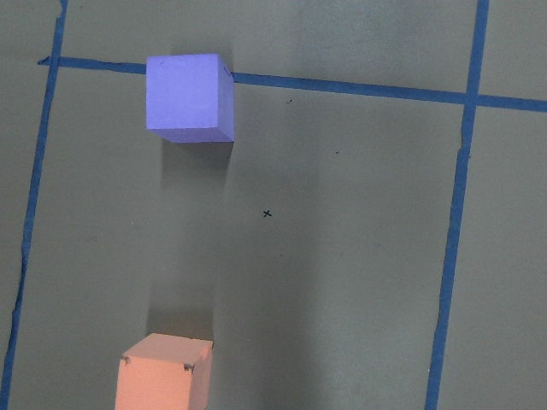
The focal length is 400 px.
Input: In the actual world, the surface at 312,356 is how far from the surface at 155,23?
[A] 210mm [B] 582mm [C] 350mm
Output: [C] 350mm
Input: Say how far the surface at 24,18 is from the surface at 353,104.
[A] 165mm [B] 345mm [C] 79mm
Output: [B] 345mm
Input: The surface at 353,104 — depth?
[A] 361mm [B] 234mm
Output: [A] 361mm
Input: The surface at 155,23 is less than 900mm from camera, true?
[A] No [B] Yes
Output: [B] Yes
